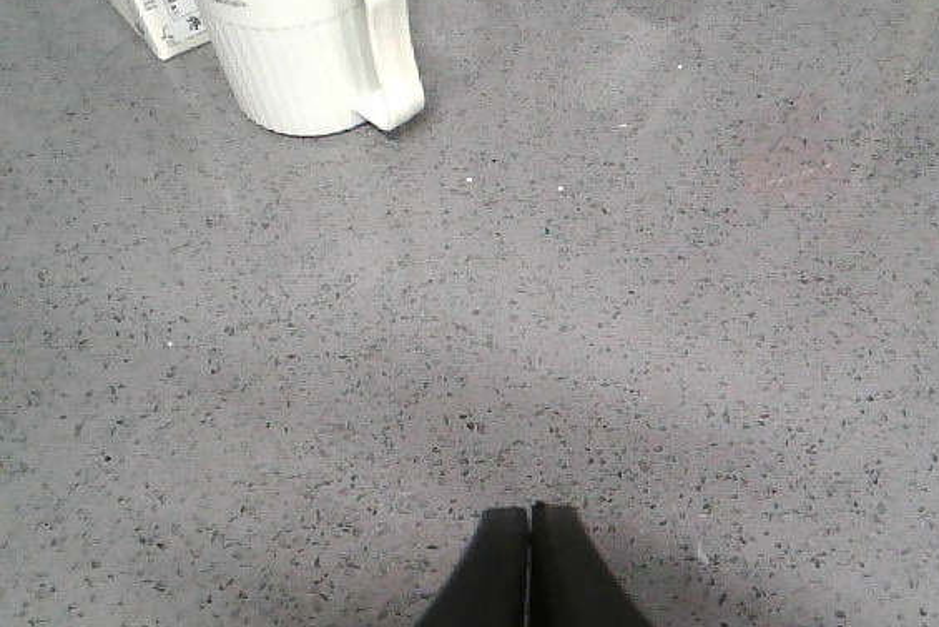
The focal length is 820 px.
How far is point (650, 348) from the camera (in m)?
0.290
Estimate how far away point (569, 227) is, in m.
0.324
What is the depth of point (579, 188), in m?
0.336
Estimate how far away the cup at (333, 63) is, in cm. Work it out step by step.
True span ≈ 8.2 cm
Edges: (221, 63), (416, 63)
Span in pixels = 416 - 221 = 195 px
Depth = focal length × true span / span in pixels = 820 × 8.2 / 195 = 34.5 cm
